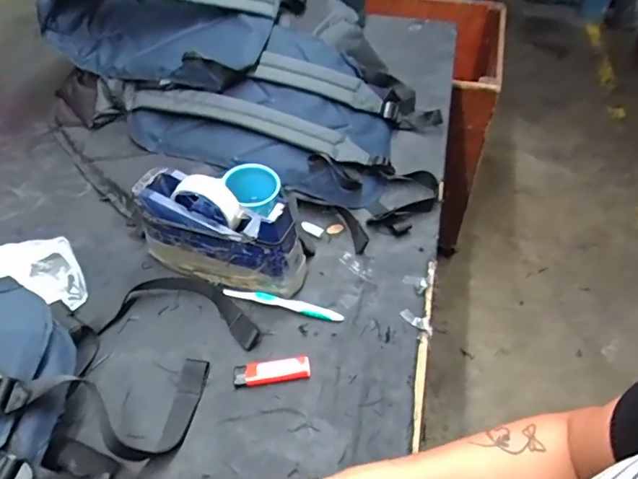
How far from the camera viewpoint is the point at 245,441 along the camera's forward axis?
48.2cm

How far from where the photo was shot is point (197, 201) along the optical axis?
57.6cm

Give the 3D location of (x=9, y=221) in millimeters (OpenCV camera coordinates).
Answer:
(-443, -26, 700)

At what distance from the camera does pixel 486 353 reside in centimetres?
148.2

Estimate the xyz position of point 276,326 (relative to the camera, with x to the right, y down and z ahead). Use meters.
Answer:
(-0.051, 0.103, 0.579)

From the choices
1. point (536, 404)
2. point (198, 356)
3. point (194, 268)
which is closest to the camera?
point (198, 356)

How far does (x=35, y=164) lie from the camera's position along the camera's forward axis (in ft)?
2.583

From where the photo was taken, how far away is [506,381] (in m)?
1.434

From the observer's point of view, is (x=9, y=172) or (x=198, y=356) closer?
(x=198, y=356)

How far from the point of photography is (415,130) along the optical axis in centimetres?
84.4

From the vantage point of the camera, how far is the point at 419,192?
2.433 feet

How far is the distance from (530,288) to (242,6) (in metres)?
1.315

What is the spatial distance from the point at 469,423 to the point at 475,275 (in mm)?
537

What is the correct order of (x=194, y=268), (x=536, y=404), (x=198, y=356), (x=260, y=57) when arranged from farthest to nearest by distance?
(x=536, y=404) > (x=260, y=57) > (x=194, y=268) > (x=198, y=356)

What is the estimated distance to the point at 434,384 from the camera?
1.398 m

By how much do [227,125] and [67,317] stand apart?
1.193 ft

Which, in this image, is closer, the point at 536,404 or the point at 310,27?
the point at 310,27

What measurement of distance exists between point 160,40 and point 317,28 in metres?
0.274

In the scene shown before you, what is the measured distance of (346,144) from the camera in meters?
0.758

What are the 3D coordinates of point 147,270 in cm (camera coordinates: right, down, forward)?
(-22.6, 4.0, 64.6)

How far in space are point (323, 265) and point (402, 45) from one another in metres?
0.685

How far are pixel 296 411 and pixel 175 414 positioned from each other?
12.3 centimetres

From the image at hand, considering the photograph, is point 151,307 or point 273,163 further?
point 273,163
